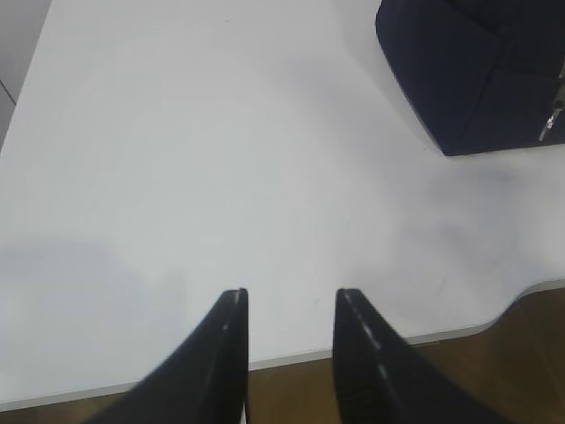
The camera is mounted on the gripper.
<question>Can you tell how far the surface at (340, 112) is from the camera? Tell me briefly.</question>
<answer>The distance between the lens and the surface at (340, 112) is 19.1 inches.</answer>
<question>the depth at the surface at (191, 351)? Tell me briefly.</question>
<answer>The distance between the lens and the surface at (191, 351) is 3.4 inches.</answer>
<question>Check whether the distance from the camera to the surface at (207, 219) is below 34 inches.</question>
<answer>Yes.</answer>
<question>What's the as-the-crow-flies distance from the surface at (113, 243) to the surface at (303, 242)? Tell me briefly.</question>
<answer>The distance separating the surface at (113, 243) and the surface at (303, 242) is roughly 6.5 inches.</answer>
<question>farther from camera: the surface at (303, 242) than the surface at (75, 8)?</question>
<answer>No.</answer>
